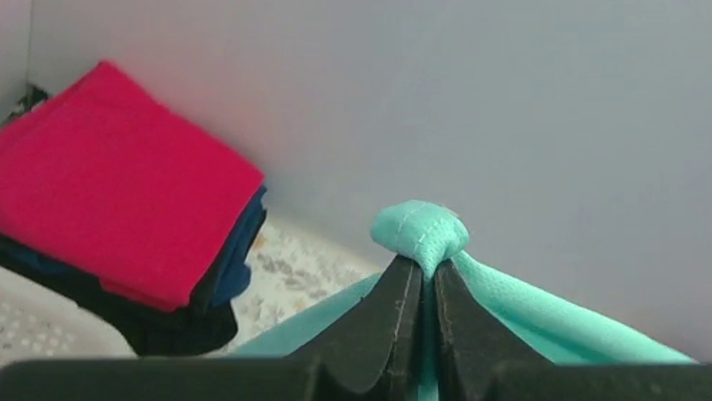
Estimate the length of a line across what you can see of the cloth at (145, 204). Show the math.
Real size ≈ 24.4 cm
Endpoints: (13, 122), (218, 250)
Apparent size = √((218 - 13)² + (250 - 122)²) = 242 px
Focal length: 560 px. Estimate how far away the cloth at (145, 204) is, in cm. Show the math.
Depth = focal length × real size / apparent size = 560 × 24.4 / 242 = 56.5 cm
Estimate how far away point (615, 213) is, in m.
0.689
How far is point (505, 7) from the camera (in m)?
0.544
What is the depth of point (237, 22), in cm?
58.4
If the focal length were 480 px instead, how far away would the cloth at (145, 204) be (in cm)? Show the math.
Depth = focal length × real size / apparent size = 480 × 24.4 / 242 = 48.4 cm
